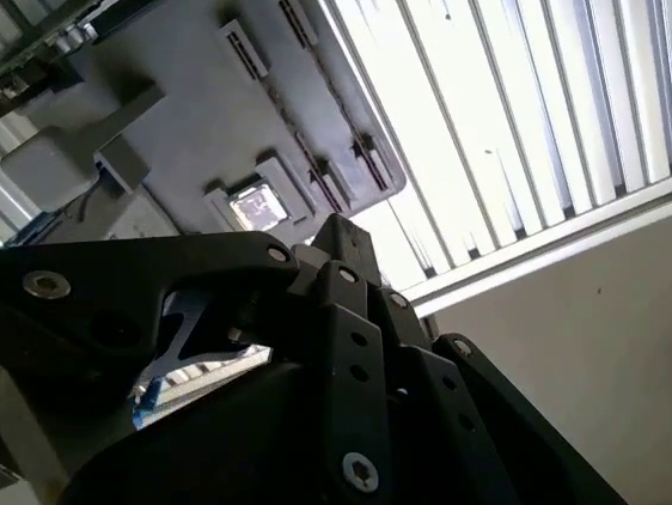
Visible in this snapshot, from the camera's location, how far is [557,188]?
14.59 inches

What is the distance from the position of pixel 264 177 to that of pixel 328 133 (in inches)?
2.16

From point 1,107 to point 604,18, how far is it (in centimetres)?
36.3

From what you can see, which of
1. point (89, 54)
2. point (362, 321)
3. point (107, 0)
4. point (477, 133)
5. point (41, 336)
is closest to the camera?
point (41, 336)

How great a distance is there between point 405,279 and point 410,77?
16.7 cm

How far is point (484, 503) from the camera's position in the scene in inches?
2.56

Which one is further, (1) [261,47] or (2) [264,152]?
(2) [264,152]

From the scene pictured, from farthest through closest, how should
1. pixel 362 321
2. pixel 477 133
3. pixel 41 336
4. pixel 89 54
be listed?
pixel 477 133 → pixel 89 54 → pixel 362 321 → pixel 41 336

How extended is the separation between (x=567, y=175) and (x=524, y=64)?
9.5 centimetres

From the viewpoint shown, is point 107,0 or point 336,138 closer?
point 107,0

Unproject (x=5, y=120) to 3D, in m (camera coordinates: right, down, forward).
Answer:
(-0.235, -0.094, 0.327)

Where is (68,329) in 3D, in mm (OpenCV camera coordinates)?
(-38, 11, 65)

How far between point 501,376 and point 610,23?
297 mm

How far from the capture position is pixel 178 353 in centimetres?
9.4

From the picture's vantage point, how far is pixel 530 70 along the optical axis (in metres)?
0.322

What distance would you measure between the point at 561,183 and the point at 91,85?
0.347 m

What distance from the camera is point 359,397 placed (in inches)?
3.01

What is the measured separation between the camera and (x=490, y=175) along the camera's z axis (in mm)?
362

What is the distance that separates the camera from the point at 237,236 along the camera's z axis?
0.110m

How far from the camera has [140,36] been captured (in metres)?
0.295

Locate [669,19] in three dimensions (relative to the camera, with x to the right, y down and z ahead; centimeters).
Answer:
(21.3, -14.9, 30.9)

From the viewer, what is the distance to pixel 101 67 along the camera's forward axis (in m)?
0.305

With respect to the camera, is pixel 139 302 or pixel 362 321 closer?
pixel 139 302
